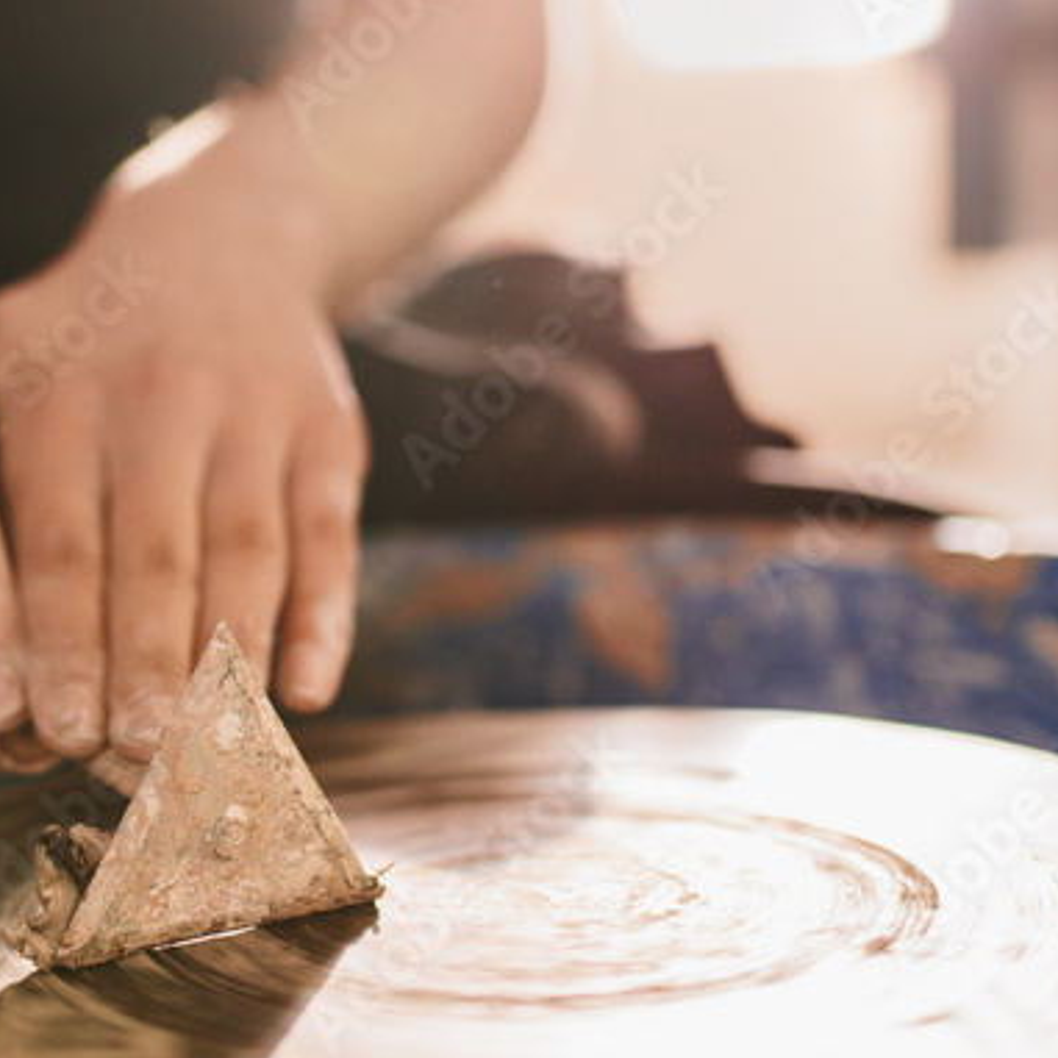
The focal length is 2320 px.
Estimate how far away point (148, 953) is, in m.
0.45
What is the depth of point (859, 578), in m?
0.67
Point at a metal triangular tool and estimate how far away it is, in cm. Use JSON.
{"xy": [198, 837], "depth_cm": 44.7}
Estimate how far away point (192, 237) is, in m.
0.60
